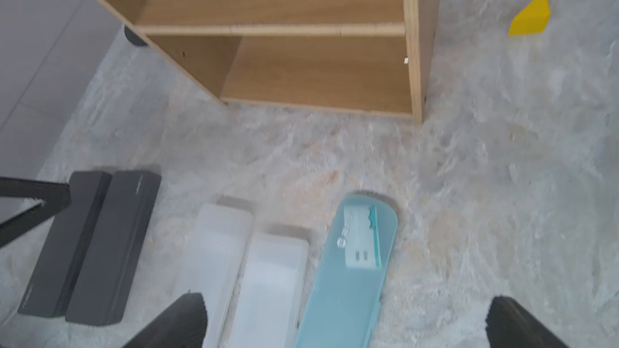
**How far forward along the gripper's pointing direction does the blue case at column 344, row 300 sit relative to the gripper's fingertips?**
The blue case is 165 millimeters ahead.

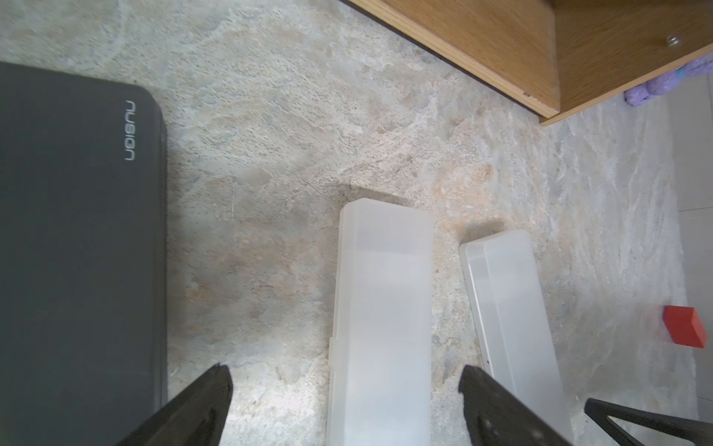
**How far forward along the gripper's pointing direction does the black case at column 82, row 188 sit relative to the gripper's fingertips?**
The black case is 40 millimeters ahead.

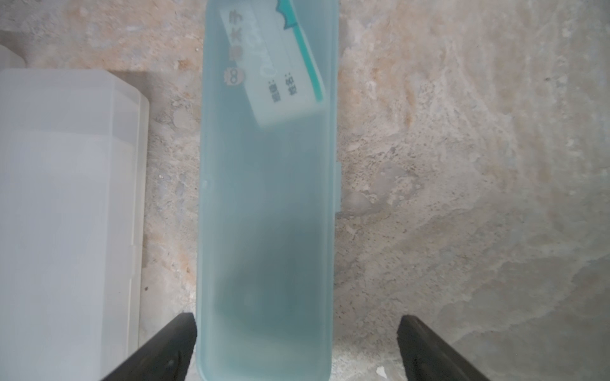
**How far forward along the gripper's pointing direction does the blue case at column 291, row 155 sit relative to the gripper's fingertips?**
The blue case is 51 millimeters ahead.

